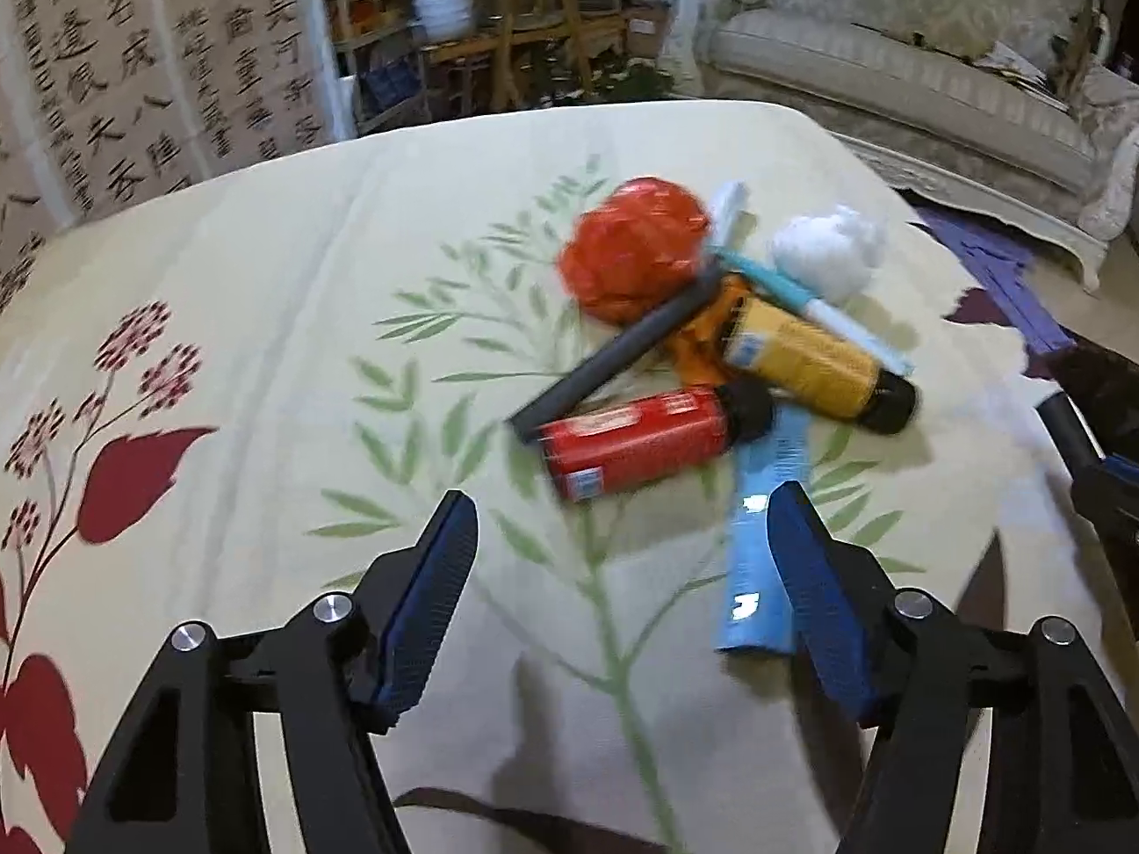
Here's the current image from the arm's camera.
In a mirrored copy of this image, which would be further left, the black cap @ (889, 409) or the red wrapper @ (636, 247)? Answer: the black cap
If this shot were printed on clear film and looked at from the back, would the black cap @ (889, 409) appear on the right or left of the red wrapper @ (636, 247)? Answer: left
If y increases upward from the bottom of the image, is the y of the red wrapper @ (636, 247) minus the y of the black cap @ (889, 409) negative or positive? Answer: positive
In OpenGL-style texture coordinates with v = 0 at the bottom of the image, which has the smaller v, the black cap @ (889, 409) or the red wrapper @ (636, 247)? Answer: the black cap
